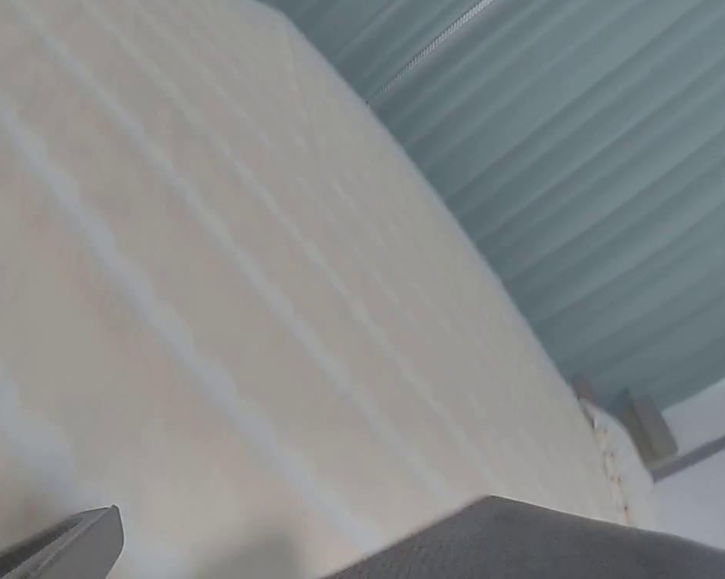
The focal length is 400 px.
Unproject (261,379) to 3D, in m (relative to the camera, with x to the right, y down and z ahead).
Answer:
(-0.048, 0.044, 0.186)

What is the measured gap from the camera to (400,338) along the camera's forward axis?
344 millimetres

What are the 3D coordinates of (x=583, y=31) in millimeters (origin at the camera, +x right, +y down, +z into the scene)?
(700, -791, 1059)

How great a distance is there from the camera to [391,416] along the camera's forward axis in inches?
10.33

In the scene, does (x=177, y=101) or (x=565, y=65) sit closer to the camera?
(x=177, y=101)

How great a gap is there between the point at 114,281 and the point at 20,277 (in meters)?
0.040

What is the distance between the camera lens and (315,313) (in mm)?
258

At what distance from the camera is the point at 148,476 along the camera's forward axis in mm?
116

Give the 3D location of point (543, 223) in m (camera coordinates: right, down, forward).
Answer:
(0.614, -0.225, 1.320)

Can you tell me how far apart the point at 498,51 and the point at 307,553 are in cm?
138.5

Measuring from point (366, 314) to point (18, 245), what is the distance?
0.241 meters

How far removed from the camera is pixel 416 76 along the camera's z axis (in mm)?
1220

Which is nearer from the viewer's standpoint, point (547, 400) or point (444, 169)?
point (547, 400)

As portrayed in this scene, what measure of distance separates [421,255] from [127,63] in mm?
419

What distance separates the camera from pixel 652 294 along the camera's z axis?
1.324 metres

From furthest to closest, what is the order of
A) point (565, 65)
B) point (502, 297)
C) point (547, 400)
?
point (565, 65) → point (502, 297) → point (547, 400)

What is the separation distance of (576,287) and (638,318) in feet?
0.944

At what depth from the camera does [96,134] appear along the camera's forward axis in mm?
181

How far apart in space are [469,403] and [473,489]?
0.104 metres

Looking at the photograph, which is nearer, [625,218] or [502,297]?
[502,297]

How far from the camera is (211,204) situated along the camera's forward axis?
232 millimetres

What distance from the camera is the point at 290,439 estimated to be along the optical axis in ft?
0.589

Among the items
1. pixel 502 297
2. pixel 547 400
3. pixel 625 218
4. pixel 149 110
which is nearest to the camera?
pixel 149 110
